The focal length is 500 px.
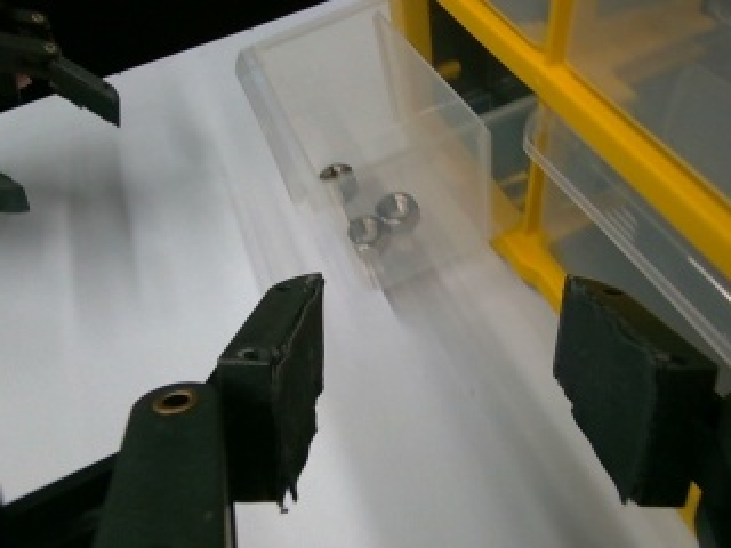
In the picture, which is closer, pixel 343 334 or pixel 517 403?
pixel 517 403

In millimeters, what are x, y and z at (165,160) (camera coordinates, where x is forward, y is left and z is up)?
(382, 150, 85)

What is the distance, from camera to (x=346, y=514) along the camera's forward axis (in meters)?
0.215

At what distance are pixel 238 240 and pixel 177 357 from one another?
8.2 cm

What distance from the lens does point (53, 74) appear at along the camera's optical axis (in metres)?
0.285

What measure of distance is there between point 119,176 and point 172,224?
7.7 cm

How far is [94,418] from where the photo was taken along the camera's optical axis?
0.266 metres

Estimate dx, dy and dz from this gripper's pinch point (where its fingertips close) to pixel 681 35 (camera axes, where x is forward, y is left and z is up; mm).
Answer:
(12, -67, 69)

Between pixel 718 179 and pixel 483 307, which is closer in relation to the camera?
pixel 718 179

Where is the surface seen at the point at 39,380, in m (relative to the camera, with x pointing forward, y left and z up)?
(0.288, 0.183, -0.060)

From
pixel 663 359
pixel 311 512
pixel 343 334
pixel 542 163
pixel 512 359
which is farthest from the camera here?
pixel 343 334

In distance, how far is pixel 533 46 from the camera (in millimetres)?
182

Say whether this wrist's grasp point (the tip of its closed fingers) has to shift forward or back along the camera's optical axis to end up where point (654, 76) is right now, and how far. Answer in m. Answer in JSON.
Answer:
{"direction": "forward", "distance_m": 0.025}

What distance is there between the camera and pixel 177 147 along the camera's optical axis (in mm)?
389

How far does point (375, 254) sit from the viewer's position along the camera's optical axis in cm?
24.6

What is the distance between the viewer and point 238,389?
0.071 metres

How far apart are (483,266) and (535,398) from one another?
0.080 meters

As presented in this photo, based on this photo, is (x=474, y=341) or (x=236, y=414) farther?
(x=474, y=341)

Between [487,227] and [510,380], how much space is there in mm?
75

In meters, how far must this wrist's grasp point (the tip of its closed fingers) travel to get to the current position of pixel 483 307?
0.156

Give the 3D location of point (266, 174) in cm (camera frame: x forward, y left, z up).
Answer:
(35.2, 6.9, 7.0)

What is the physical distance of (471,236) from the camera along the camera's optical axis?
251mm

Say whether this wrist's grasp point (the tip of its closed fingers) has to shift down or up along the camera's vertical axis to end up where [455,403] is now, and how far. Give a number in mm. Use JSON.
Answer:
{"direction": "down", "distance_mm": 55}

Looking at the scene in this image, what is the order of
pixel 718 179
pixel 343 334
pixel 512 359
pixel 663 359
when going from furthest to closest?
1. pixel 343 334
2. pixel 512 359
3. pixel 718 179
4. pixel 663 359

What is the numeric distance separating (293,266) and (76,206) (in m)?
0.185

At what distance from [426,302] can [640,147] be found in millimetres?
142

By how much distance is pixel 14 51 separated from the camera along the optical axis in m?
0.275
